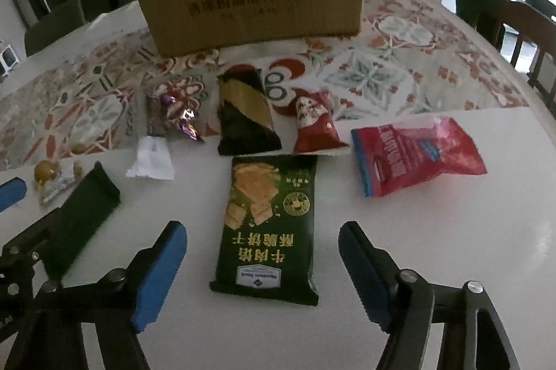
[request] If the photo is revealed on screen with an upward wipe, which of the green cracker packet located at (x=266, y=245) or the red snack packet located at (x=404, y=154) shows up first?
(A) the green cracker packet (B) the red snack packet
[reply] (A)
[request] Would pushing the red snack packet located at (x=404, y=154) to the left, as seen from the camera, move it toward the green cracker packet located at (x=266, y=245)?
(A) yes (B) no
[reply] (A)
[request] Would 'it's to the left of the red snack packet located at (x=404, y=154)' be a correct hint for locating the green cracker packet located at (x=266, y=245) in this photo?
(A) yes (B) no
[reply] (A)
